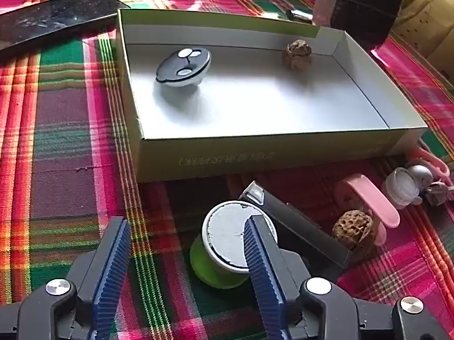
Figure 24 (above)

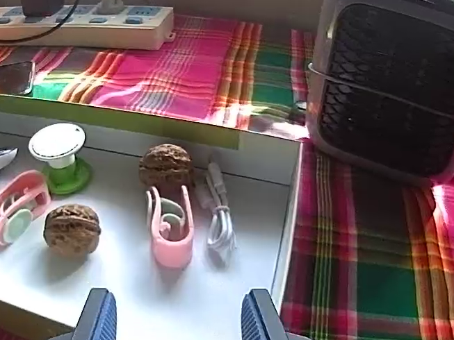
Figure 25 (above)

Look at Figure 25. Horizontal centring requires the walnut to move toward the right.
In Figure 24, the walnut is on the right.
